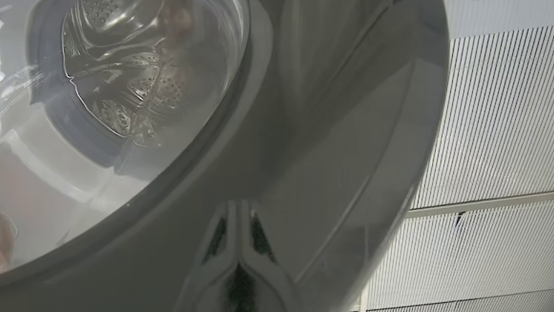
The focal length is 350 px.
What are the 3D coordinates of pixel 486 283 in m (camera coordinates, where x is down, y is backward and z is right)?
(0.881, -2.459, 1.439)

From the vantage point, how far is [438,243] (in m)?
2.243

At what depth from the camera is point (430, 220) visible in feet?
7.048

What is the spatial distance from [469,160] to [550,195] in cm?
61.3

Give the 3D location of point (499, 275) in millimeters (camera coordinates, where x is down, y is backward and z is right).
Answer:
(805, -2418, 1492)

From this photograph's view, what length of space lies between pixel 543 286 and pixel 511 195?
0.983m

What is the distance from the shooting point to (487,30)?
1.489 metres

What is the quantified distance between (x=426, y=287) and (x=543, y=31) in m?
1.690

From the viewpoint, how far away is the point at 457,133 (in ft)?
5.952

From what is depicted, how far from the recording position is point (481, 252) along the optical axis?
2298 millimetres

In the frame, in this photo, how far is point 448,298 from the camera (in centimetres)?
252.4

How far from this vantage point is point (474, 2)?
1428 mm

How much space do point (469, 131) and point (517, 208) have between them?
69.1 centimetres

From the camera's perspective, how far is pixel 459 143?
6.071ft

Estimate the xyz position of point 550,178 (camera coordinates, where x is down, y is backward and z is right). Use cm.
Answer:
(12.5, -201.6, 149.6)

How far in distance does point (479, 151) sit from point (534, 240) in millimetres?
878

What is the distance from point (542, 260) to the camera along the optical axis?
2.363 m

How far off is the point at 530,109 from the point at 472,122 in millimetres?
270
